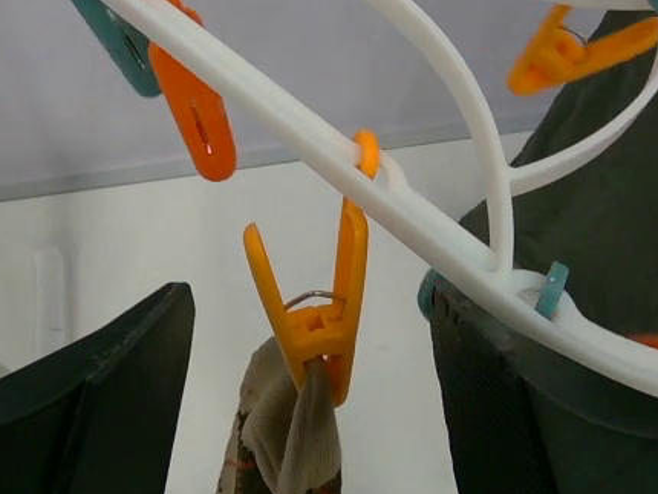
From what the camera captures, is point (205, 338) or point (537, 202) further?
point (205, 338)

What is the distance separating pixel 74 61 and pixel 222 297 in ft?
0.915

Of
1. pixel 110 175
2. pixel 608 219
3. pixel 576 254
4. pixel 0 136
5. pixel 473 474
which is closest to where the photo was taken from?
pixel 473 474

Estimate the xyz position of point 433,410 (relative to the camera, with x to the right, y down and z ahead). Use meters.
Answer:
(0.100, 0.157, 0.587)

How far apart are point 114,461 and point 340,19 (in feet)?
1.839

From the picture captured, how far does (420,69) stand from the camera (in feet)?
2.204

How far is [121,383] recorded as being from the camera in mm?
96

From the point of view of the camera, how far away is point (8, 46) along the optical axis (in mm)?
529

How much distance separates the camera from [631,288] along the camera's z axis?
52.8cm

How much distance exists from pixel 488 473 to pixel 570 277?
1.745 feet

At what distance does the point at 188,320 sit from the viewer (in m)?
0.146

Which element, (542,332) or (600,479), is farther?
(542,332)

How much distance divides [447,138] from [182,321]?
25.94 inches

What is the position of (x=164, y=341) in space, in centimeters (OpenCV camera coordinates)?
(-3.4, 1.9, 12.2)

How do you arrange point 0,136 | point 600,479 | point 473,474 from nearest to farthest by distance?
1. point 600,479
2. point 473,474
3. point 0,136

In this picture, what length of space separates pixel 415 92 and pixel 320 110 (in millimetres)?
115

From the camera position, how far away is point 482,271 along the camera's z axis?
117mm

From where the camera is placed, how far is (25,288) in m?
0.627

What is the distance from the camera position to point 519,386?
0.087 metres

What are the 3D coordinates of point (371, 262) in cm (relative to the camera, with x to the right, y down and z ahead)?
(4.6, 1.6, 66.1)

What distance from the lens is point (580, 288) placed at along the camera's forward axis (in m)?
0.586

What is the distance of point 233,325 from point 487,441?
534mm

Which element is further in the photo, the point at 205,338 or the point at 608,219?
the point at 205,338
